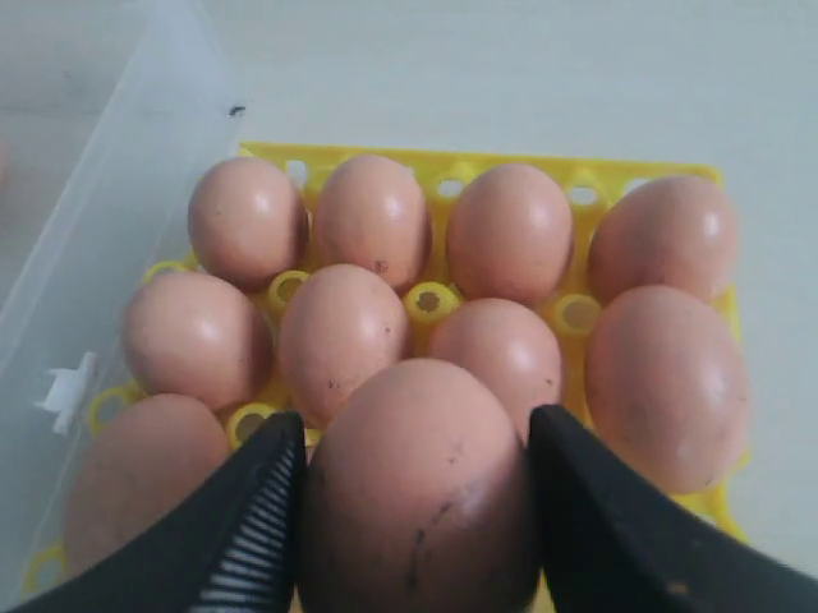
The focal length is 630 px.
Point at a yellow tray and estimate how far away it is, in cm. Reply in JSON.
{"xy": [600, 170], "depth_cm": 24.0}
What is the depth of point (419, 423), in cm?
9.5
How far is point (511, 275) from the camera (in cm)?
19.4
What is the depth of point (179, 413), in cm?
17.5
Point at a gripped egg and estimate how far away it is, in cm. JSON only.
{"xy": [417, 512], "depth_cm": 8.9}
